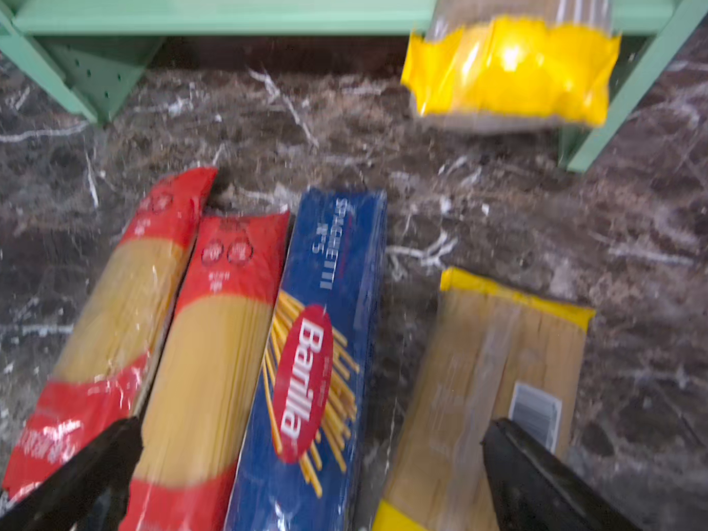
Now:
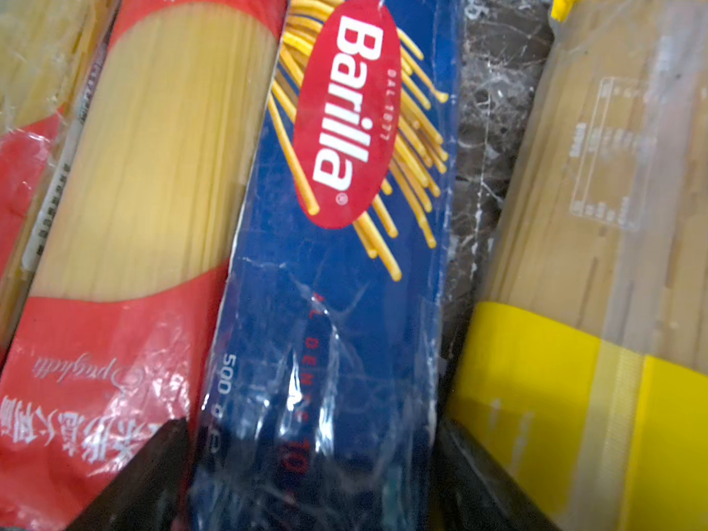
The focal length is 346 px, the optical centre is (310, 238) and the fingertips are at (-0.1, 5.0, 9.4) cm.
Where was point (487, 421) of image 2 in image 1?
out of view
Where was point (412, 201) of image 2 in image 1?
[333, 444]
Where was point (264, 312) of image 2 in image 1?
[251, 510]
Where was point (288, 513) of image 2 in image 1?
out of view
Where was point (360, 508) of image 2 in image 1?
out of view
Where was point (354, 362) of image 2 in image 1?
out of view
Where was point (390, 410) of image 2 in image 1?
out of view
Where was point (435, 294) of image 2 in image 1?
[342, 502]
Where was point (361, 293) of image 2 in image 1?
[300, 503]
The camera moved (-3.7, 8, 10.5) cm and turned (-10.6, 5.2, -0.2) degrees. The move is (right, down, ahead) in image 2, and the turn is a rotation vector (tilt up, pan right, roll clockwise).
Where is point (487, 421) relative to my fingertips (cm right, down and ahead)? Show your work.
Same point in image 1: out of view, so can't triangulate
Depth ≈ 9.8 cm
Right of the camera ≈ 5.0 cm
Down from the camera ≈ 4.9 cm
Offset = (right, down, depth) − fingertips = (5.0, 4.9, 9.8) − (-0.1, 5.0, 9.4) = (5.1, -0.1, 0.4) cm
Between the fingers? no
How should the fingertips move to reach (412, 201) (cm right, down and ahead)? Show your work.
Same point in image 1: (333, 444)
Lens distortion: small, but non-square pixels can throw off triangulation
Depth ≈ 10.2 cm
Right of the camera = (x − centre x) × depth / focal length = (412 − 310) × 10.2 / 346 = 3.0 cm
Down from the camera = (y − centre y) × depth / focal length = (201 − 238) × 10.2 / 346 = -1.1 cm
Offset = (right, down, depth) − fingertips = (3.0, -1.1, 10.2) − (-0.1, 5.0, 9.4) = (3.1, -6.1, 0.8) cm
Between the fingers? no
